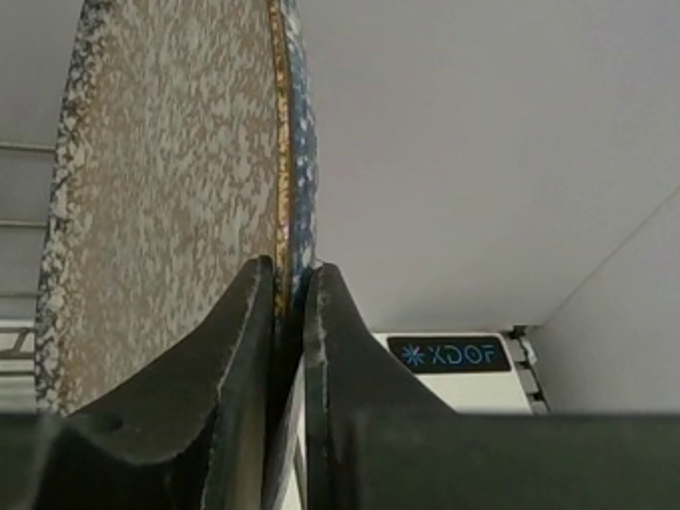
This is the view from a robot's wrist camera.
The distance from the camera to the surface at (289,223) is 13.1 cm.
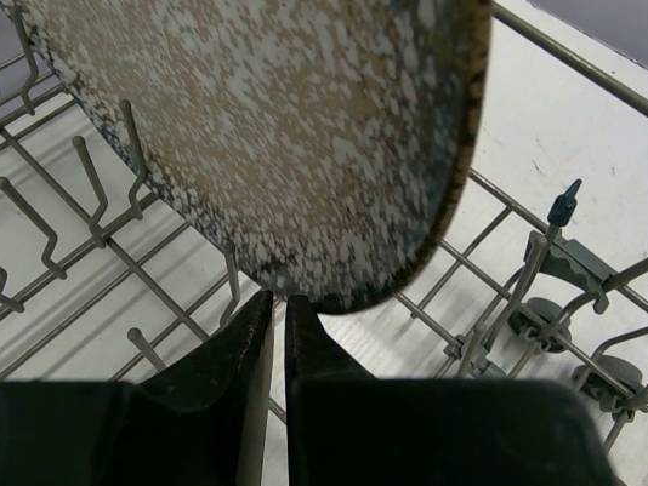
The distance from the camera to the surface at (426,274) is 30.7 cm.
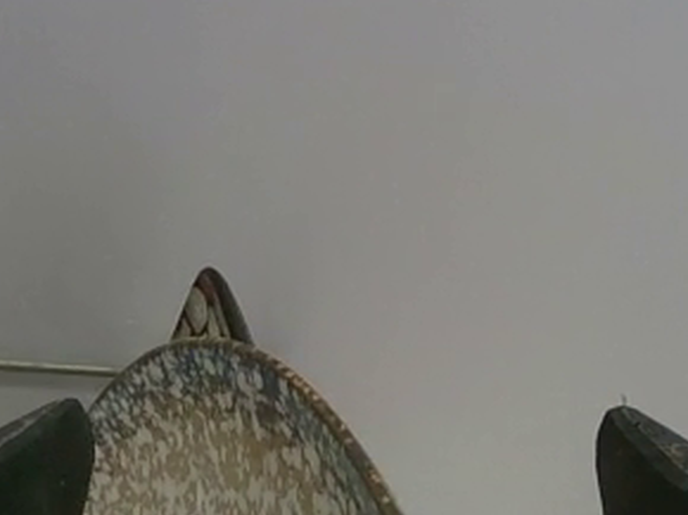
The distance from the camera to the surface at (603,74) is 32.3 cm.
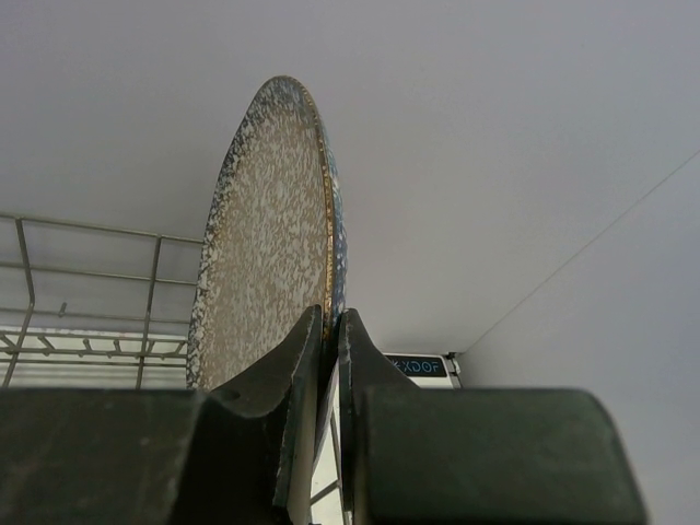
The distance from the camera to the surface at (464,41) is 30.1 cm.
